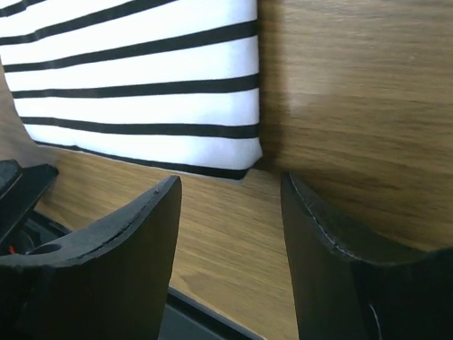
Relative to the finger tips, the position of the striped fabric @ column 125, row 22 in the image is higher.
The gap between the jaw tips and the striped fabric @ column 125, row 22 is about 8.9 cm.
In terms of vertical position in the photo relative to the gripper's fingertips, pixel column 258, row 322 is further down.
